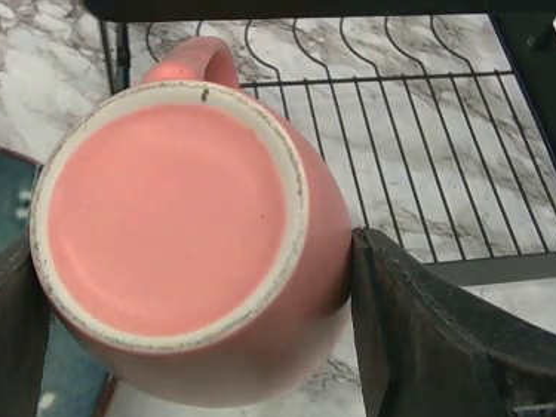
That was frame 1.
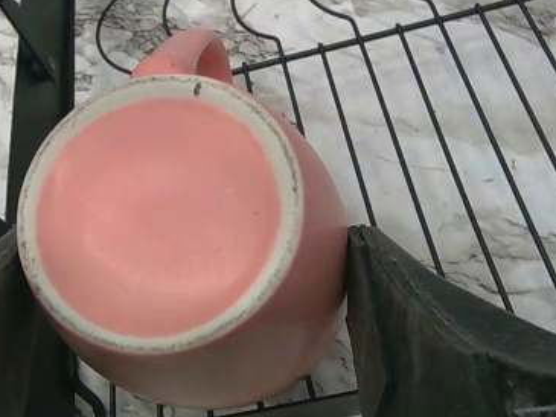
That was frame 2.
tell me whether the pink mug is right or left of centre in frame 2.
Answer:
left
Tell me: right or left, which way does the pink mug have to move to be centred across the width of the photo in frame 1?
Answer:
right
